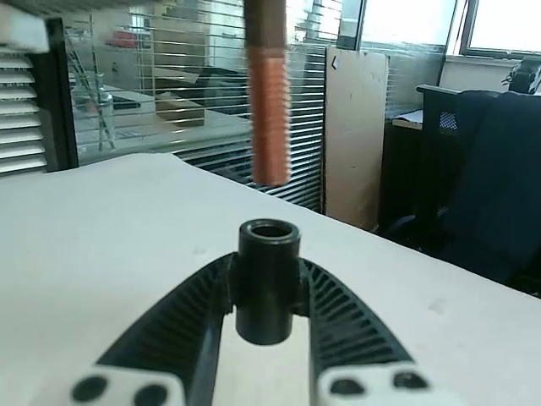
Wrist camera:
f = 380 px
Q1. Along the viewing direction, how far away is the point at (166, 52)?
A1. Around 90.2 centimetres.

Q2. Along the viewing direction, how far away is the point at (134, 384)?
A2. Around 7.6 centimetres.

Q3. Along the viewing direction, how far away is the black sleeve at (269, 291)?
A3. Around 12.7 centimetres.

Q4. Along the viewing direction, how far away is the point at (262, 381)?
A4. Around 28.8 centimetres.

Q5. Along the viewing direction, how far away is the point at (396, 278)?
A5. Around 43.4 centimetres.

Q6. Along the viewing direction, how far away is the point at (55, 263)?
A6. Around 41.6 centimetres.

